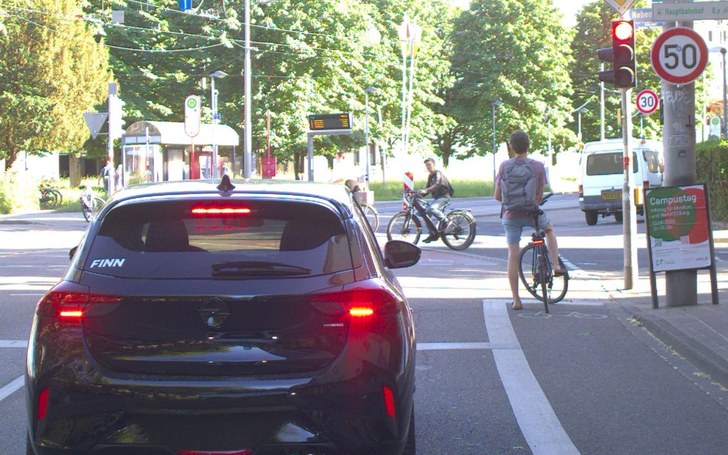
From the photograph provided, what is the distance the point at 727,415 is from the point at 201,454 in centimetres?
461

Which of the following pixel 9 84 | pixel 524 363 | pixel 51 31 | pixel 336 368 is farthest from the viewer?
pixel 51 31

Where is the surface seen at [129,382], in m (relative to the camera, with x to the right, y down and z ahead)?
(-0.96, 0.63, 6.98)

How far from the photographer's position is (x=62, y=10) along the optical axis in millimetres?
62621

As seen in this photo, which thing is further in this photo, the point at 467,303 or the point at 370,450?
the point at 467,303

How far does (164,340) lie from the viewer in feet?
23.0

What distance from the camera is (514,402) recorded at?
1101cm

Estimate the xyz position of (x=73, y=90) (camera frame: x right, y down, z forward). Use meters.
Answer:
(-10.83, -5.05, 63.01)

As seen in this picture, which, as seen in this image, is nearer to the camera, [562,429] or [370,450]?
[370,450]

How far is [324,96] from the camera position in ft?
249

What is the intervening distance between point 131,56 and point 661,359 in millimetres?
63534

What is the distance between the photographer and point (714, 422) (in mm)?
10214

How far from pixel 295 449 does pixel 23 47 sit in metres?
58.4

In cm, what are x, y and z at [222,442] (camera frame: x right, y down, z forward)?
(-57, 86, 688)

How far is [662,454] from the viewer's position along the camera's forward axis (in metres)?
9.09

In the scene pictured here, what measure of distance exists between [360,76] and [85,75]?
59.4 feet

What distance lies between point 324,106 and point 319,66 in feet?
6.30

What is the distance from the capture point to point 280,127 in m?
75.8

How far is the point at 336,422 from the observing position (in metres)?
6.92

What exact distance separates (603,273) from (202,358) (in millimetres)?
17404

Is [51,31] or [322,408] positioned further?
[51,31]

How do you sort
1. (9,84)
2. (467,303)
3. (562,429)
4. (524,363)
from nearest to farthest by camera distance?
(562,429), (524,363), (467,303), (9,84)

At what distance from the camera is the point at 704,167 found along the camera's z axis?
38289 mm
